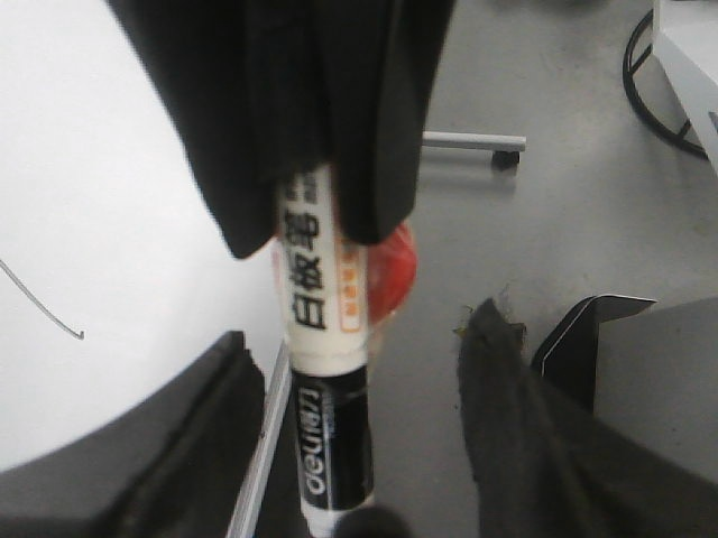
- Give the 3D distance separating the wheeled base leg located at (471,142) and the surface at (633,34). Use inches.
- It comes to 19.1 in.
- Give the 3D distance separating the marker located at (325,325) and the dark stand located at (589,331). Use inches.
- It comes to 35.0 in.
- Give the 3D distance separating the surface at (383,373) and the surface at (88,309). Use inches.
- It comes to 33.1 in.
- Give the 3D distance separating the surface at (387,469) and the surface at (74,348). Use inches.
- It comes to 32.6 in.
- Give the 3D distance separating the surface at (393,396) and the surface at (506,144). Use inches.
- It comes to 22.2 in.
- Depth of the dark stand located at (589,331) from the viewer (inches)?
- Depth: 35.2 in.
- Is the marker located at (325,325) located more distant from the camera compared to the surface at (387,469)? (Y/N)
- N.
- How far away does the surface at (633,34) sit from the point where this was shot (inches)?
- About 50.3 in.
